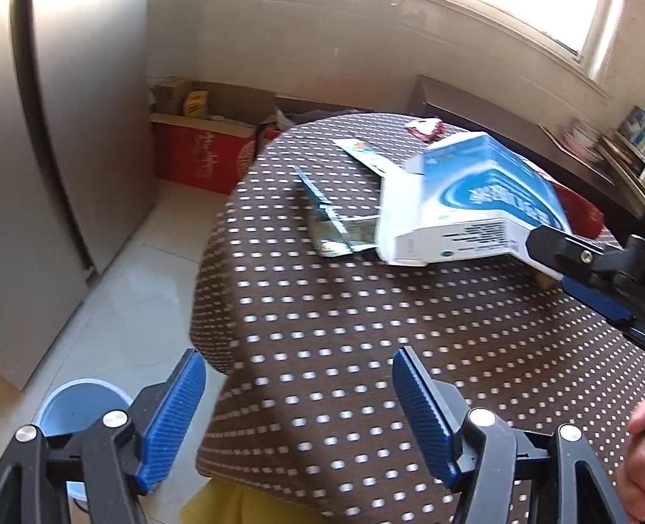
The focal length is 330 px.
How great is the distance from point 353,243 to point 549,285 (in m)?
0.191

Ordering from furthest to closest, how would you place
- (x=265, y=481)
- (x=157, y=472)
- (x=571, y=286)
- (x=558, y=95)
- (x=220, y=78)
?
(x=220, y=78)
(x=558, y=95)
(x=571, y=286)
(x=265, y=481)
(x=157, y=472)

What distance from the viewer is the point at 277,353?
16.3 cm

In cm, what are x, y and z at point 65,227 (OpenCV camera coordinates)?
(-68.8, -10.0, 69.5)

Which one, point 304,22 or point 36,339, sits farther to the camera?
point 304,22

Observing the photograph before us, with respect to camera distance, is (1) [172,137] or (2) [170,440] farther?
(1) [172,137]

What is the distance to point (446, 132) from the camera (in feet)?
1.434

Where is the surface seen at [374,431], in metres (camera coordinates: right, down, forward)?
(0.027, 0.082, 0.145)

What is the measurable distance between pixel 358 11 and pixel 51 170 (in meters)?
1.088

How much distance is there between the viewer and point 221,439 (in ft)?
0.640

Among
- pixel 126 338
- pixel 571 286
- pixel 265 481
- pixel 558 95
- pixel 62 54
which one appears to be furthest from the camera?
pixel 558 95

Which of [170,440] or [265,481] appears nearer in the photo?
[170,440]

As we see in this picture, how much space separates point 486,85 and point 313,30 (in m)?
0.669

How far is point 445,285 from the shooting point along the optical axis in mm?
224

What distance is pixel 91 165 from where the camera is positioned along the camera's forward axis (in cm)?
73.3

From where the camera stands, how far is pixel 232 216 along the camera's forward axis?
22.9 centimetres

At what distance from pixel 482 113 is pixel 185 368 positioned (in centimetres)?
104.5

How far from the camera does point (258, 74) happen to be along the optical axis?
1.159m

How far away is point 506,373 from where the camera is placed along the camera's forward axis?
18.3cm

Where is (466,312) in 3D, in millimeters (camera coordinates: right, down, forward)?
(100, 34, 212)

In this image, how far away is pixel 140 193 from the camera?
1.052 metres

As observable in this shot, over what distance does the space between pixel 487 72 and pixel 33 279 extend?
5.176ft

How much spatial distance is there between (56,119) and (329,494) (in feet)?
2.841
